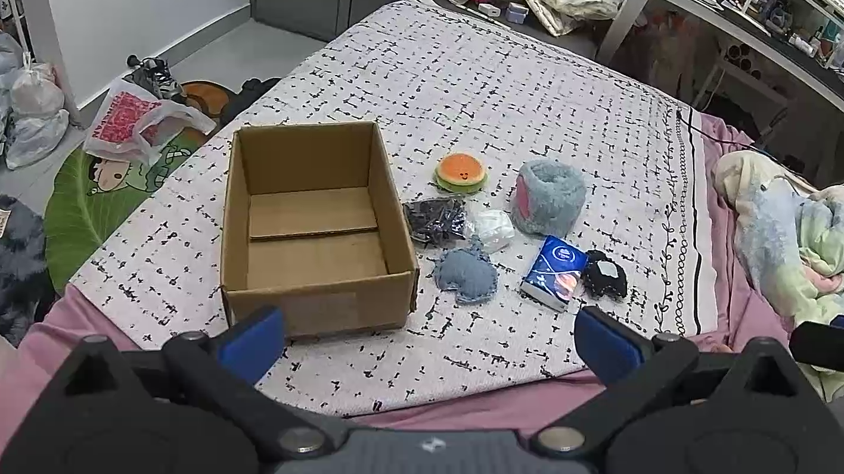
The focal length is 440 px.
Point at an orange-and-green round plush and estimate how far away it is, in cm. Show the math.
Location: (461, 174)
Opposite edges: (438, 163), (484, 183)
Span in the image = sqrt((484 - 438)^2 + (183 - 163)^2) = 50 px
Actual span ≈ 5.7 cm
Distance = focal length * actual span / span in the image = 440 * 5.7 / 50 = 50.2 cm
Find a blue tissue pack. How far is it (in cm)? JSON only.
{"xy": [554, 276], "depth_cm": 42.0}
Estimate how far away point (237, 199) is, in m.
0.385
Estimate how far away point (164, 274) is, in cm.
36.9
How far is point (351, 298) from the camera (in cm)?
32.6
